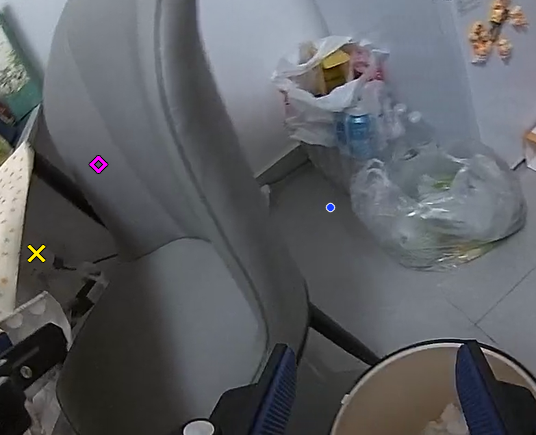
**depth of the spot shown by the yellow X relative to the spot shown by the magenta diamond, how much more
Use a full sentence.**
Behind the spot shown by the magenta diamond, at a greater camera distance, sits the spot shown by the yellow X, by 49.6cm.

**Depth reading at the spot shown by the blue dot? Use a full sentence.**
The distance from the camera to the spot shown by the blue dot is 120.9cm.

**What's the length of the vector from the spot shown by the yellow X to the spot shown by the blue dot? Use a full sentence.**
Between the spot shown by the yellow X and the spot shown by the blue dot, the distance is 91.4cm.

